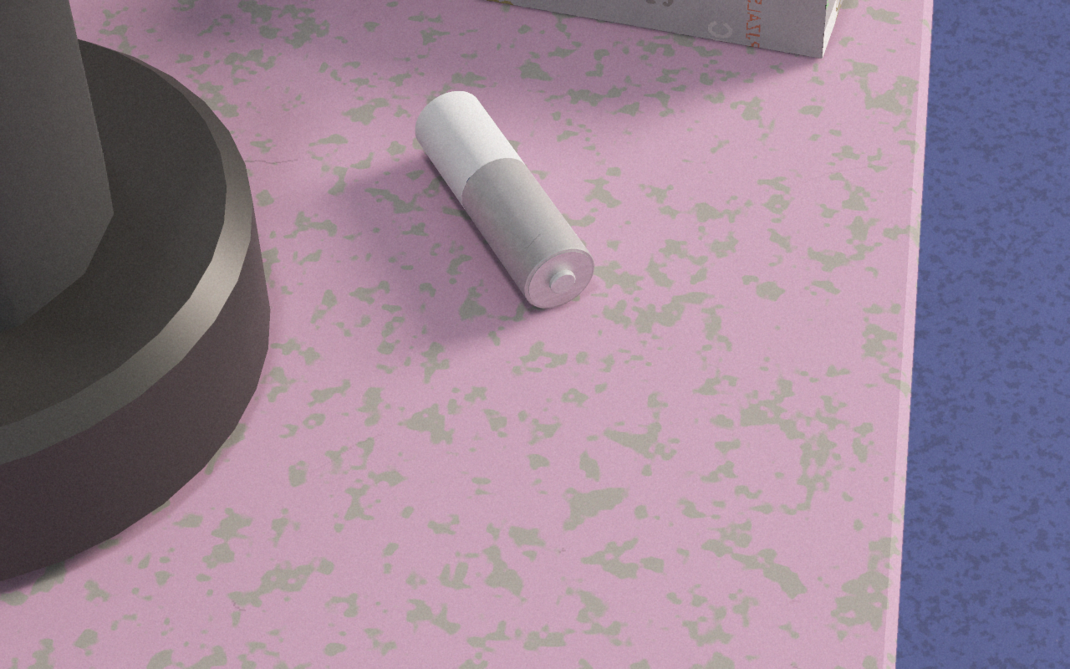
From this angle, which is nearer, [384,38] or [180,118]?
[180,118]

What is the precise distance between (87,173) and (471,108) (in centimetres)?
9.0

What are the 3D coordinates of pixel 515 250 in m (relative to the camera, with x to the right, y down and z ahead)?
(-0.004, -0.015, 0.412)

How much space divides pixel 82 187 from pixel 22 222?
0.61 inches

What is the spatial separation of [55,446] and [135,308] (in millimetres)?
28

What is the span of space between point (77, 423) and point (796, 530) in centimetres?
12.0

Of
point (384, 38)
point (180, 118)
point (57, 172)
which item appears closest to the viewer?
point (57, 172)

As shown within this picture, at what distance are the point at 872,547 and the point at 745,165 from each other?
96 mm

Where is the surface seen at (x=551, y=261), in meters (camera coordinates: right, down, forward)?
(0.003, -0.013, 0.408)

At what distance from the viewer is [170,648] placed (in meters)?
0.367

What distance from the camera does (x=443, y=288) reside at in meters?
0.422

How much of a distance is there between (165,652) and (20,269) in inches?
2.60

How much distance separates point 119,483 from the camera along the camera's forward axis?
0.372m

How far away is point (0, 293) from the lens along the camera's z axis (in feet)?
1.192

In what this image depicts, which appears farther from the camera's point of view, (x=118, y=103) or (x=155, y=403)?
(x=118, y=103)

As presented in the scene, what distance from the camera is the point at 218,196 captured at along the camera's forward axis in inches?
15.33

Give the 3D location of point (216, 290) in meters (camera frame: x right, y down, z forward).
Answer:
(-0.053, -0.007, 0.377)

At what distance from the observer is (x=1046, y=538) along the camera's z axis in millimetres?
1459

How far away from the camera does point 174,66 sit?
46.9 centimetres

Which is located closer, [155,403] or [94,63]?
[155,403]

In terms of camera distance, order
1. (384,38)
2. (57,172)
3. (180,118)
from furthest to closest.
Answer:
(384,38)
(180,118)
(57,172)

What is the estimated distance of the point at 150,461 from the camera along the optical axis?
374mm

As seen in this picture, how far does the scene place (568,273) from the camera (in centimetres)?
41.1
